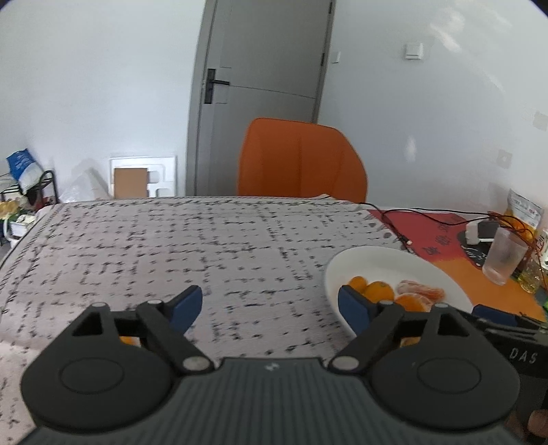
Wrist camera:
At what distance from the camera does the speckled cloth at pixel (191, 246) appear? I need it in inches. 13
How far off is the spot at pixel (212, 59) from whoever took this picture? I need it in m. 1.29
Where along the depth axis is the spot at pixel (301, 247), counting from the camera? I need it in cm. 38
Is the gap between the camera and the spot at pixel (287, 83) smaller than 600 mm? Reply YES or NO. NO.
